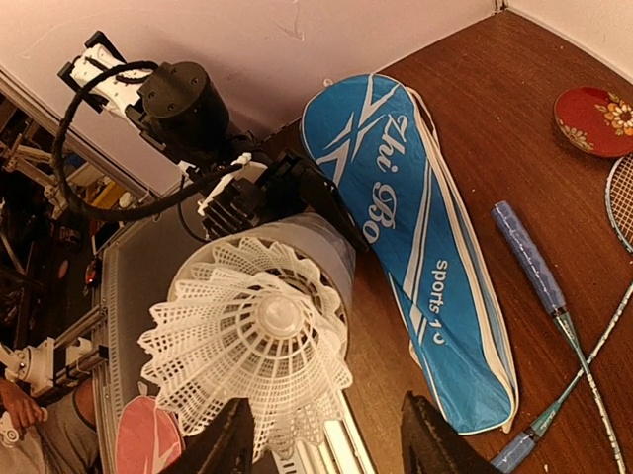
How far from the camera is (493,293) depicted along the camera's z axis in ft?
1.20

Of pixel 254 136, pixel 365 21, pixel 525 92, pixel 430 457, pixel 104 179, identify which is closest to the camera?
pixel 430 457

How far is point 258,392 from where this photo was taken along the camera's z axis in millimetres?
107

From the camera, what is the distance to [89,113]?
1.821ft

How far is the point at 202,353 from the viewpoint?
11.0cm

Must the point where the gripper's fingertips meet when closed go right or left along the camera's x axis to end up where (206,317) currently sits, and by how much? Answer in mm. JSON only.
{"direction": "left", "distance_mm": 42}

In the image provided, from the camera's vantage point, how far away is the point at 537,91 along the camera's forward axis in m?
0.47

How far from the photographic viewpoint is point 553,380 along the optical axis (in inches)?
11.64

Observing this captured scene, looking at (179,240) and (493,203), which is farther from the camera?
(179,240)

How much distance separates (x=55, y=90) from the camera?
48.1 centimetres

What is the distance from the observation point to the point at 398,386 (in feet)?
1.23

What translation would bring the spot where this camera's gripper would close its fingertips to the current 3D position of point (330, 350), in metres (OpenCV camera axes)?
(0.001, -0.018, 0.010)

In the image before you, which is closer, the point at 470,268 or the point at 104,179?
the point at 470,268

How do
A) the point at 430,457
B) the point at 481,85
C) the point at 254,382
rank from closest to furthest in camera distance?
the point at 430,457
the point at 254,382
the point at 481,85

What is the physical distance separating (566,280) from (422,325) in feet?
0.64

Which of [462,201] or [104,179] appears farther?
[104,179]

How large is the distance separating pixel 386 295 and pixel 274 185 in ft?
0.79

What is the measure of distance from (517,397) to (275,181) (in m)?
0.34

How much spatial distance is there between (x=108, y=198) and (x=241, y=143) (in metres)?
0.78

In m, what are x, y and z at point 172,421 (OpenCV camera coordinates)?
(-0.247, 0.310, 0.462)

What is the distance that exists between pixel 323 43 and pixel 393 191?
1.264ft

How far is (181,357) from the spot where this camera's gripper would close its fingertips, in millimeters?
55

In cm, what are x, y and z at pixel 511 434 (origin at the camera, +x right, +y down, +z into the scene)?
(21.4, 22.6, 29.0)

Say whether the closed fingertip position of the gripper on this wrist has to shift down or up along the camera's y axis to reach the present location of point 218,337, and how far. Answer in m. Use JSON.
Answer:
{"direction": "up", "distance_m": 0.018}

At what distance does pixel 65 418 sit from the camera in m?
0.61

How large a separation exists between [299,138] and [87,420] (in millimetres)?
852

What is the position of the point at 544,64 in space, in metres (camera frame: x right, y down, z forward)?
(0.427, -0.327, 0.487)
